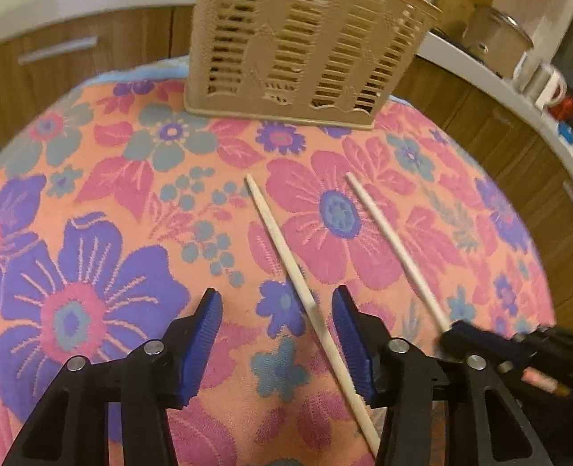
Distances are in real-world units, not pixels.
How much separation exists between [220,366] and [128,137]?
0.164 m

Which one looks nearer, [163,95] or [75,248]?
[75,248]

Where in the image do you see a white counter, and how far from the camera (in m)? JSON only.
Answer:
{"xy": [492, 85], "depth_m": 0.416}

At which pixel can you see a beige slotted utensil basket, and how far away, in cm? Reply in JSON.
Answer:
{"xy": [300, 43], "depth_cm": 16.0}

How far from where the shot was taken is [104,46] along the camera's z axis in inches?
9.66

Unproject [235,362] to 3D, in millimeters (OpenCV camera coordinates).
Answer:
(-23, 59, 114)

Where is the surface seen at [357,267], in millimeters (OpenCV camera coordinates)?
(43, 21, 160)

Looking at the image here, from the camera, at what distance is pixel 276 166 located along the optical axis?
18.7cm

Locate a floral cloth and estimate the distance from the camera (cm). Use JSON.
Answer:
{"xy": [109, 181], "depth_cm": 14.3}

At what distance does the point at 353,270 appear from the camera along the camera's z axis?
0.158 meters

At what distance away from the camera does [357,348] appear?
84 mm

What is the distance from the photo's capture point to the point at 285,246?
150 millimetres

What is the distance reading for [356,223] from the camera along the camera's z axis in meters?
0.179

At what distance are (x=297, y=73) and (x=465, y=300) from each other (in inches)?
8.43

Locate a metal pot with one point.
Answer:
(497, 34)

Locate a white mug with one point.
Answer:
(546, 83)

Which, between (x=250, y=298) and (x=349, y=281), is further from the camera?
(x=349, y=281)

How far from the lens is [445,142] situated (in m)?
0.302

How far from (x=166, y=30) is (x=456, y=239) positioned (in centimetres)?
41.5

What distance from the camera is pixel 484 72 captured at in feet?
1.268

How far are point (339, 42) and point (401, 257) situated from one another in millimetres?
161

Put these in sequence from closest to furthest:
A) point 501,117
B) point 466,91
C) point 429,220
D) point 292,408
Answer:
1. point 292,408
2. point 429,220
3. point 466,91
4. point 501,117
